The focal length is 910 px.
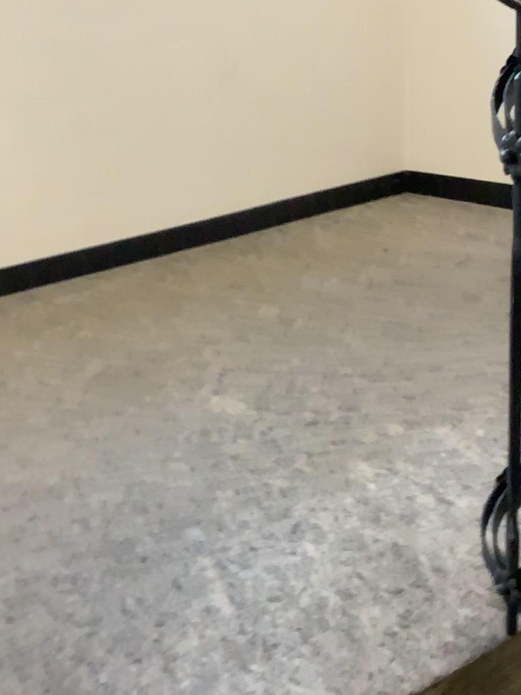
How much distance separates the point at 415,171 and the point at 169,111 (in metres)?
1.11

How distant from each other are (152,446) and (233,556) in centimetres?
47

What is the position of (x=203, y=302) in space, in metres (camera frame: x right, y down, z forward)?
(-0.17, -0.14, 2.78)

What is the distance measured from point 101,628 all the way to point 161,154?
2193mm

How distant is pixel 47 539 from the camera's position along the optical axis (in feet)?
5.27

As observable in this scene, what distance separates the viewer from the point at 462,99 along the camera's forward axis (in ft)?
11.5

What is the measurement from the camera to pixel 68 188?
122 inches

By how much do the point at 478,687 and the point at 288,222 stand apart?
99.2 inches

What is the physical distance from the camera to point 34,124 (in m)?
2.97

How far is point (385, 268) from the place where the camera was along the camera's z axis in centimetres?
293

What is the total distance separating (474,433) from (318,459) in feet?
1.06

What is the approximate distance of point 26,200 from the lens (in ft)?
9.89

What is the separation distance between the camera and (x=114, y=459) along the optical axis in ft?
6.15

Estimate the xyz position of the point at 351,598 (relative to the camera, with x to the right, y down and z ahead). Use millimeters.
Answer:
(140, 383, 1367)

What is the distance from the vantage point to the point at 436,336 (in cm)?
234

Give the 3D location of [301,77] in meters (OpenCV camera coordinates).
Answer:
(0.15, -1.01, 3.50)

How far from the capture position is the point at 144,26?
3097 mm
